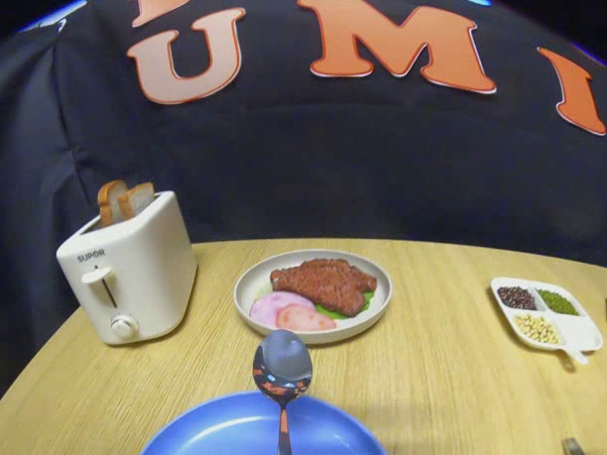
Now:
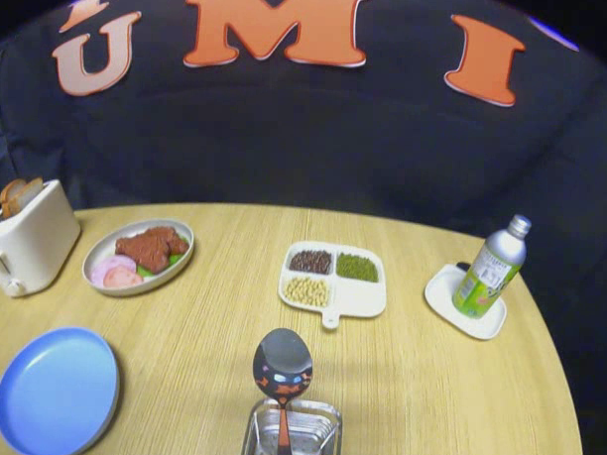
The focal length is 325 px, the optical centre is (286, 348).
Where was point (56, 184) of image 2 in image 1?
[171, 195]
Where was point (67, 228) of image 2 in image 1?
[188, 255]
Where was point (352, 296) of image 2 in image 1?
[574, 331]
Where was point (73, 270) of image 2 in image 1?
[207, 310]
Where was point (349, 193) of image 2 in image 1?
[494, 228]
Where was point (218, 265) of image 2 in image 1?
[421, 305]
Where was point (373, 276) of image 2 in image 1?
[573, 309]
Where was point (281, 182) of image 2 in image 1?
[426, 216]
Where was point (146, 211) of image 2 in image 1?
[283, 244]
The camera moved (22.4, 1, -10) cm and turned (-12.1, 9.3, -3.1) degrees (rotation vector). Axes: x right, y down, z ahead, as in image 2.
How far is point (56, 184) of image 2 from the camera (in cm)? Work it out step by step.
Same point in image 1: (171, 195)
Lens distortion: too large to triangulate
Depth by eye: about 41.7 cm
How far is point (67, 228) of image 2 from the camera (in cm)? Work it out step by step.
Same point in image 1: (188, 255)
Lens distortion: too large to triangulate
Depth by eye: about 49.7 cm
